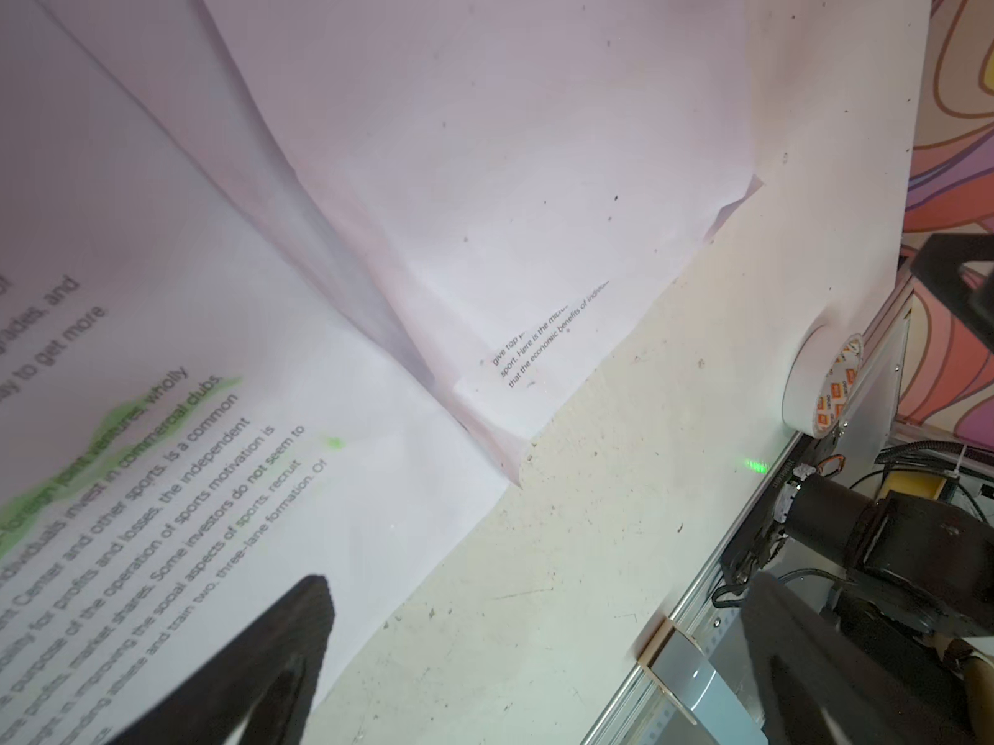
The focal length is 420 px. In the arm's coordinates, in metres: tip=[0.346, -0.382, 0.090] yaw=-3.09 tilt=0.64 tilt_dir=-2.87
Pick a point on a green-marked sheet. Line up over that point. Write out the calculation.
Green-marked sheet: pixel (92, 452)
Spot straight below the gripper: (405, 460)
Offset right in the image ≈ -0.074 m
Offset up in the image ≈ 0.029 m
Image right, in the arm's axes = (cos(yaw), sin(yaw)) = (cos(-3.09), sin(-3.09)) = (-0.999, -0.052)
Image up, in the arm's axes = (-sin(yaw), cos(yaw)) = (0.052, -0.999)
Move = offset right × image right + offset up × image up = -0.074 × (-0.999, -0.052) + 0.029 × (0.052, -0.999) = (0.075, -0.025) m
New position = tip + move = (0.346, -0.382) + (0.075, -0.025) = (0.421, -0.407) m
Length of the move = √(0.075² + (-0.025)²) = 0.079 m
Lined up before the move (within 0.02 m)? 0.079 ≥ 0.02, so no
